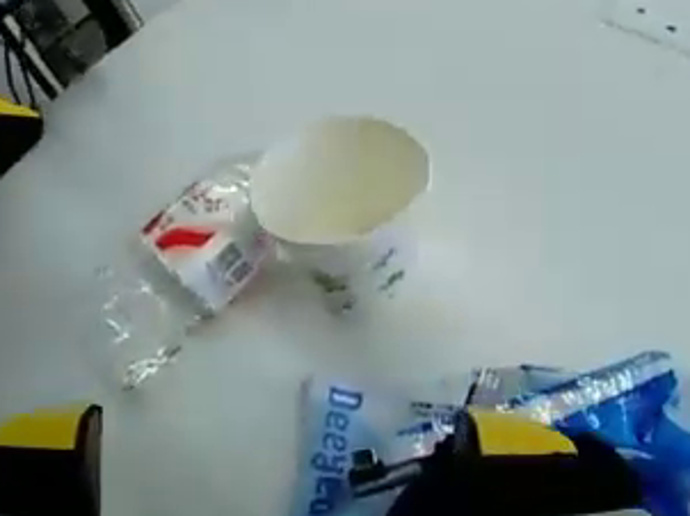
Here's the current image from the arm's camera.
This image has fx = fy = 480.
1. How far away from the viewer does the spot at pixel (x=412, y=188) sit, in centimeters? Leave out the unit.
18.1
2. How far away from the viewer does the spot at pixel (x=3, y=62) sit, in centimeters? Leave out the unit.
127.7
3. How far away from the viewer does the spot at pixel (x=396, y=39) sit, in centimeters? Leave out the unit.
36.0
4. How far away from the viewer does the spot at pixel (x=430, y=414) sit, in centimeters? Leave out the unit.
19.9
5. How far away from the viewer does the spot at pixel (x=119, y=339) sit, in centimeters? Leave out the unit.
23.5
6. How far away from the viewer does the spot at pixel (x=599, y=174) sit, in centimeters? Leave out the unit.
25.5
